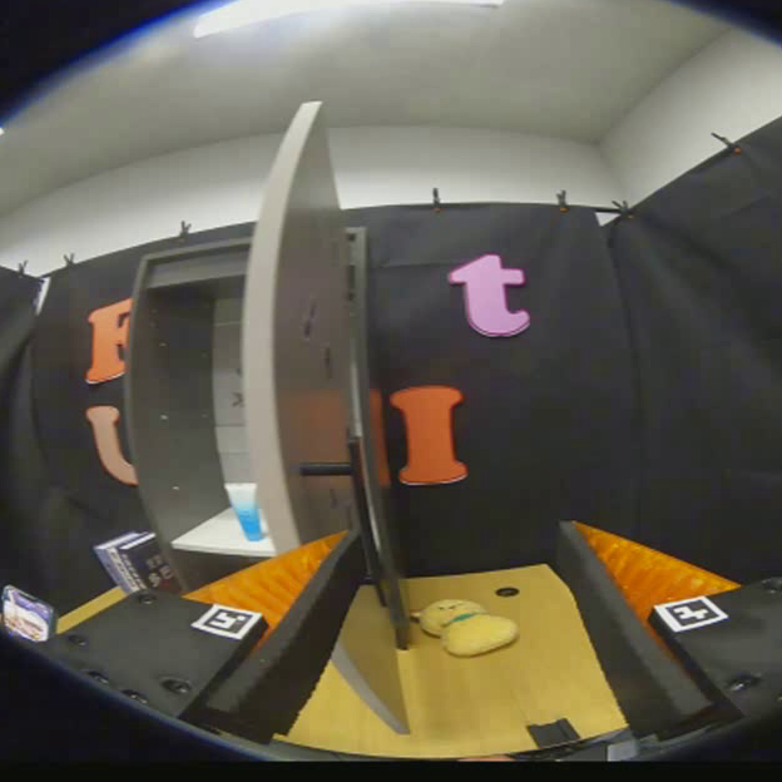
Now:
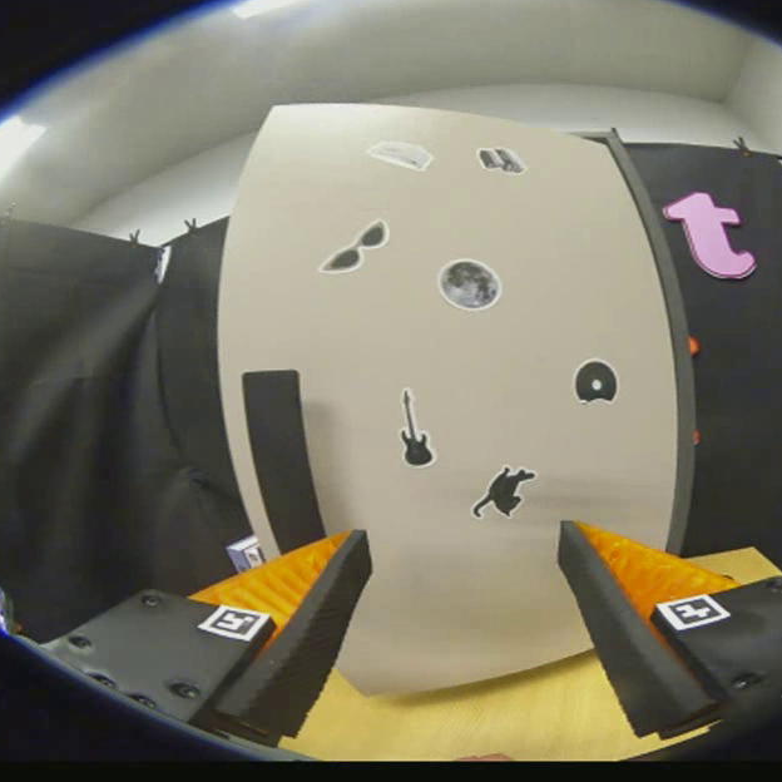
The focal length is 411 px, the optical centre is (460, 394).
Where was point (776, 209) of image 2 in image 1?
[568, 267]
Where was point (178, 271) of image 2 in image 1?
[53, 303]
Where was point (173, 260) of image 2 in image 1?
[50, 292]
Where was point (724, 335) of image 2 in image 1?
[488, 387]
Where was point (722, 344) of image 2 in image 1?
[485, 395]
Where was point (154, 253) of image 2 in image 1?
[36, 284]
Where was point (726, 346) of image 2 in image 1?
[489, 397]
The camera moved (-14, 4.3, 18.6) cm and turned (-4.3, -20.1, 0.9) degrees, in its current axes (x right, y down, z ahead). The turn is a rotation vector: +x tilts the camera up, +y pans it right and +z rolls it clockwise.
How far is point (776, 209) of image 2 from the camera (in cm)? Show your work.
Same point in image 1: (568, 267)
Lens distortion: too large to triangulate
Depth by eye ≈ 73.4 cm
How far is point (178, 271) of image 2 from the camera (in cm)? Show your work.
Same point in image 1: (53, 303)
Lens distortion: too large to triangulate
Depth by eye ≈ 106.9 cm
